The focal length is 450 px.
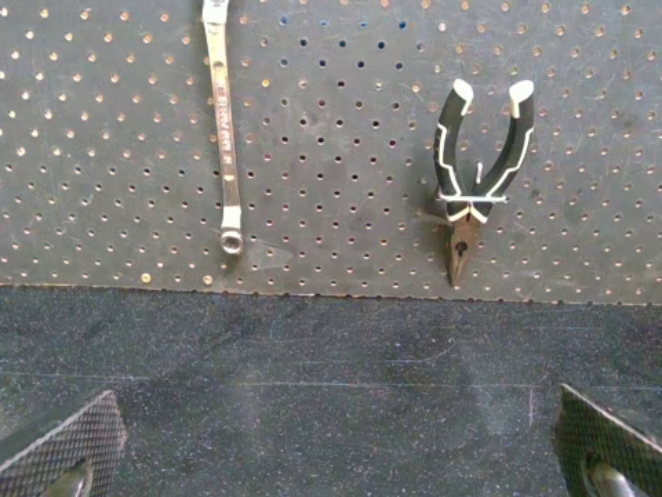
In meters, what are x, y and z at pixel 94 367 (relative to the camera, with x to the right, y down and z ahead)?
(-0.161, 0.081, 0.301)

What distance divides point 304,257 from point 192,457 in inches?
6.69

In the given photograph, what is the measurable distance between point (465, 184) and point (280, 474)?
0.768 feet

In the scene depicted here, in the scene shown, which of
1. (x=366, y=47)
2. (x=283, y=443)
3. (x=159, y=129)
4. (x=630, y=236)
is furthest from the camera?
(x=630, y=236)

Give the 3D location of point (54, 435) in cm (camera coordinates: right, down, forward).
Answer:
(-4.9, 3.3, 7.9)

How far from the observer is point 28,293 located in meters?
0.370

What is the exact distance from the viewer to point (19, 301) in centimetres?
35.9

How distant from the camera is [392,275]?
14.64 inches

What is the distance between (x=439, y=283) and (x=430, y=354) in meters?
0.072

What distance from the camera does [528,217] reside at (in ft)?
1.141

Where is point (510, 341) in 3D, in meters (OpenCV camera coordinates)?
(0.136, 0.070, 0.338)

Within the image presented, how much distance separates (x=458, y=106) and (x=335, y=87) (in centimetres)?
8.6

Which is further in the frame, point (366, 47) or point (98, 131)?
point (98, 131)

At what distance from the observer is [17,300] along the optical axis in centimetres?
36.1

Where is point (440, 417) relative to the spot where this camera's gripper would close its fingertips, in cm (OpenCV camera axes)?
(6.9, 6.9, 18.0)

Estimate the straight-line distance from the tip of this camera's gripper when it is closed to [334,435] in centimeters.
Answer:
18.3

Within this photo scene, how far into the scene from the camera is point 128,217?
349 mm

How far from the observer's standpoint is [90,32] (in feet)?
0.954

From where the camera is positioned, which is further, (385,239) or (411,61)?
(385,239)

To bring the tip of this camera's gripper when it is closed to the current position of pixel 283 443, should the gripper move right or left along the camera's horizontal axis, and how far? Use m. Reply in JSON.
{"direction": "left", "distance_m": 0.027}

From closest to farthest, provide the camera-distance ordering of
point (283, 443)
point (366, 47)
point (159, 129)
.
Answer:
point (283, 443) → point (366, 47) → point (159, 129)

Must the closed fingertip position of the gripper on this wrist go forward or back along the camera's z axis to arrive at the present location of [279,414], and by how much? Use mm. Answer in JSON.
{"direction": "forward", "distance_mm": 178}

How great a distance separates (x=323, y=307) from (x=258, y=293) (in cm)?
5.8

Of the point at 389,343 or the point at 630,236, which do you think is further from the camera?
the point at 630,236

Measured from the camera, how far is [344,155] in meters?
0.328

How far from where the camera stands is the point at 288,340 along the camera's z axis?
13.09 inches

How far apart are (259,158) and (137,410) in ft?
0.617
